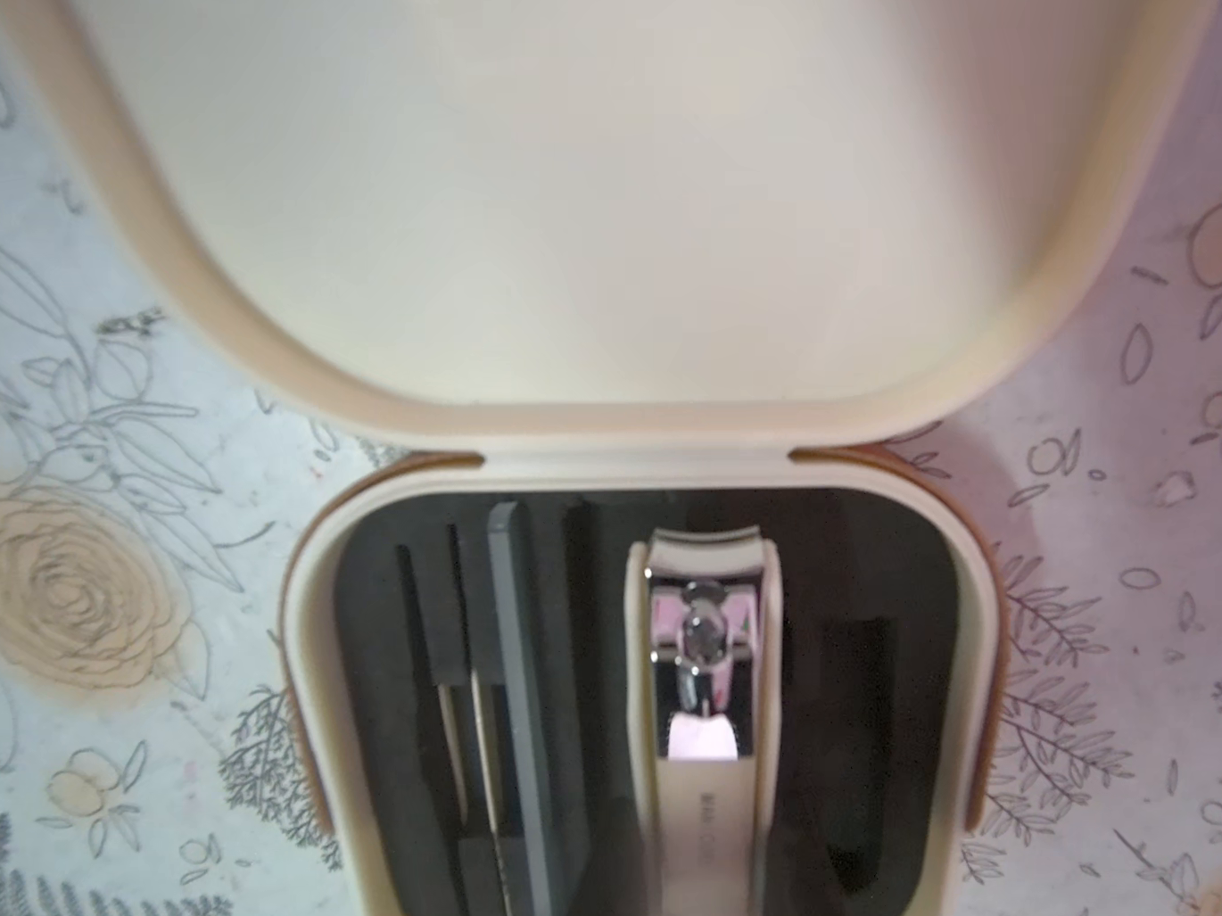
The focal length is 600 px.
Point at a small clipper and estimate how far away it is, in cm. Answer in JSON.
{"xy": [707, 571], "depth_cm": 8.4}
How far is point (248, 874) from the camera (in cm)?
12.9
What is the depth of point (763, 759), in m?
0.09
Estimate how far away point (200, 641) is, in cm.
11.2
